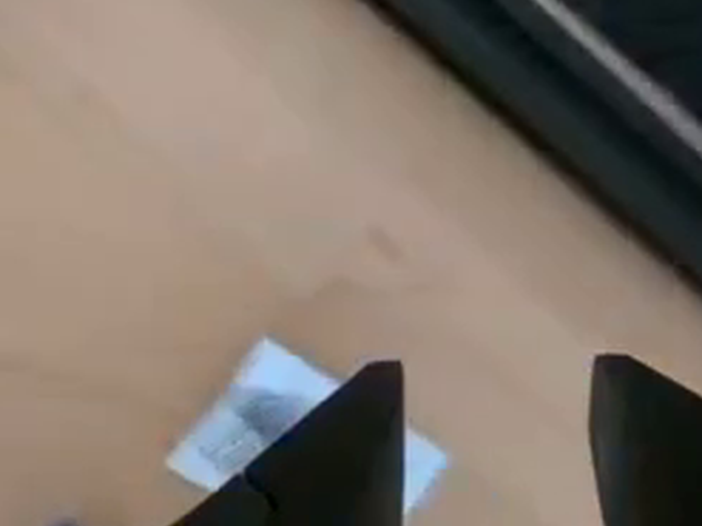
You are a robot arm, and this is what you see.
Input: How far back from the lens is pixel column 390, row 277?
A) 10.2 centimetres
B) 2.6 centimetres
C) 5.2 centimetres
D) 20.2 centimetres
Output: D
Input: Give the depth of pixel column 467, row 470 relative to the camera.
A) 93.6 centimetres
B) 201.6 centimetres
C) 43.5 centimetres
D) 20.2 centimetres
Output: D
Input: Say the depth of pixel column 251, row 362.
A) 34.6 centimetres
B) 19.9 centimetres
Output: B
